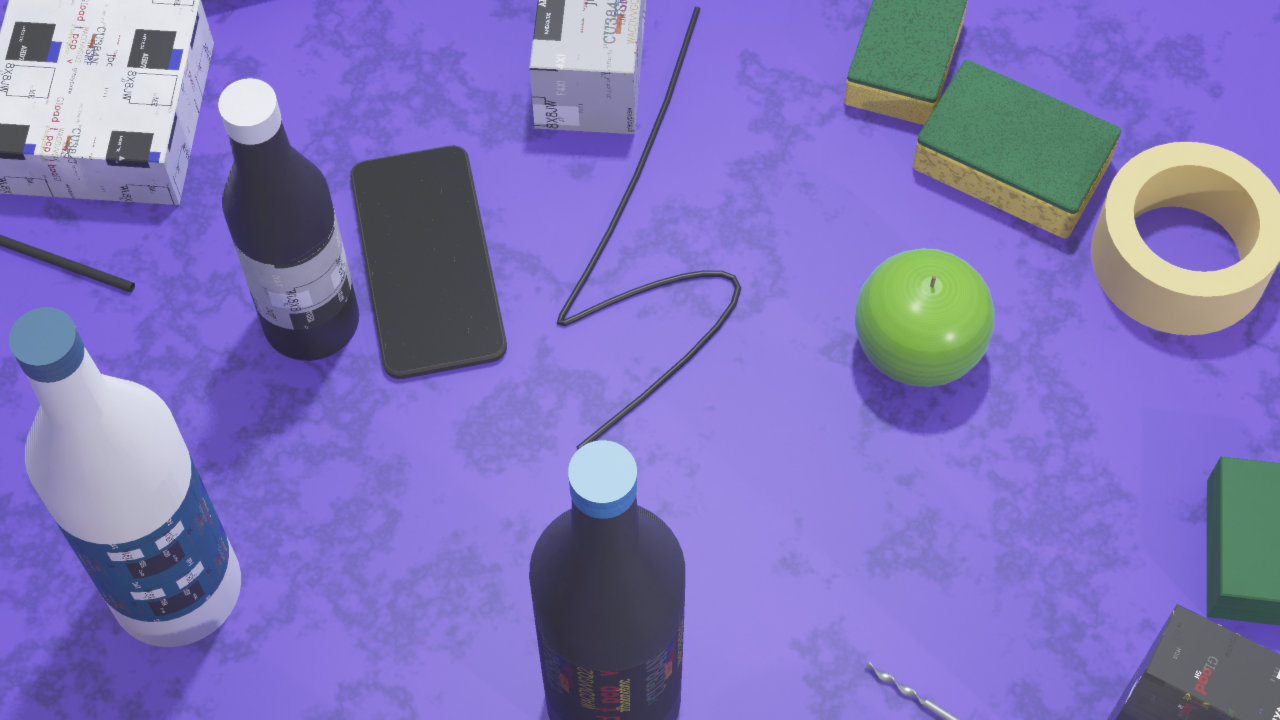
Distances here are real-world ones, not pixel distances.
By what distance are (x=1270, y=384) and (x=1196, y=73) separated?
0.230m

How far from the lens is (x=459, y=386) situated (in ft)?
4.191

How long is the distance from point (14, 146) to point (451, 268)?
279mm

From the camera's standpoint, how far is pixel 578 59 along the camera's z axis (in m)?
1.307

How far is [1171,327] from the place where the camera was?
128.6cm

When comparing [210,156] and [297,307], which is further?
[210,156]

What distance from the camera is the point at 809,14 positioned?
1.407 meters

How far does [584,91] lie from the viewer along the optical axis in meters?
1.323

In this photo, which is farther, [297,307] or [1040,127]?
[1040,127]

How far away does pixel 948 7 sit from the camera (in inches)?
53.88

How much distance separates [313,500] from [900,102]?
0.449 meters

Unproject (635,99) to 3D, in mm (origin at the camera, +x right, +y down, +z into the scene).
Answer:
(-3, -166, 1342)

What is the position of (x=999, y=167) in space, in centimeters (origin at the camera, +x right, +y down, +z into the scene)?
(22.3, -11.9, 130.7)

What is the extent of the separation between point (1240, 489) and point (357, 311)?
534 millimetres

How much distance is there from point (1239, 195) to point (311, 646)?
62.2cm

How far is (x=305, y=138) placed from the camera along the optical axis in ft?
4.469

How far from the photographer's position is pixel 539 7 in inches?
52.20

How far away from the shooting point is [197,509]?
1.104 metres

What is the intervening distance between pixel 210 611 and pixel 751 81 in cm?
49.3

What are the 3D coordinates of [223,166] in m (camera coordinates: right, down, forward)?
(-0.267, -0.124, 1.352)
